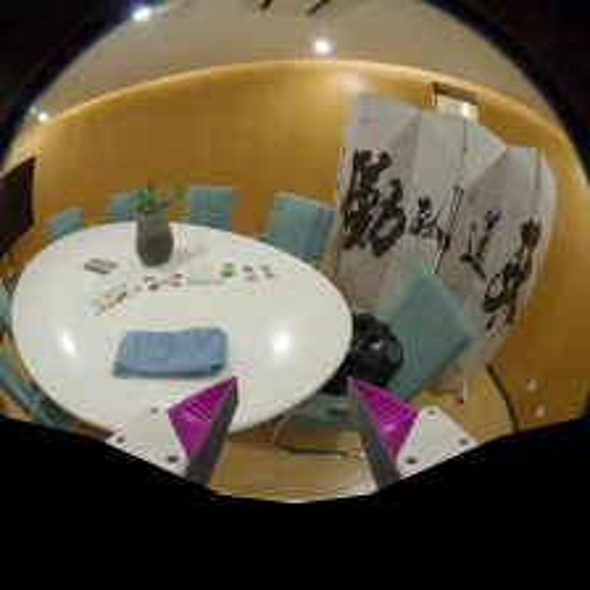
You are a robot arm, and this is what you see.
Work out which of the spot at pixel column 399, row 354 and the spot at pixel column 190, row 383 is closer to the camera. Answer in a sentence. Depth-wise, of the spot at pixel column 399, row 354 and the spot at pixel column 190, row 383, the nearer is the spot at pixel column 190, row 383.
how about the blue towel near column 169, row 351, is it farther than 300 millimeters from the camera Yes.
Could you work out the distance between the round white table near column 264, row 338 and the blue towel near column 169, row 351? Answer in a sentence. Going straight from the round white table near column 264, row 338 to the blue towel near column 169, row 351 covers 292 millimeters.
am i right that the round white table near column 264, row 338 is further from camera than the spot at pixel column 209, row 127 No.
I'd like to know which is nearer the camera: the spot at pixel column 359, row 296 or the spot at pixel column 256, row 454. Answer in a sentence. Between the spot at pixel column 359, row 296 and the spot at pixel column 256, row 454, the one closer to the camera is the spot at pixel column 256, row 454.
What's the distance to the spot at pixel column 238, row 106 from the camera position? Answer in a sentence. The spot at pixel column 238, row 106 is at a depth of 2167 millimeters.
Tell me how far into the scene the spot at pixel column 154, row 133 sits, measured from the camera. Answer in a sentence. Looking through the camera, the spot at pixel column 154, row 133 is about 2147 millimeters away.
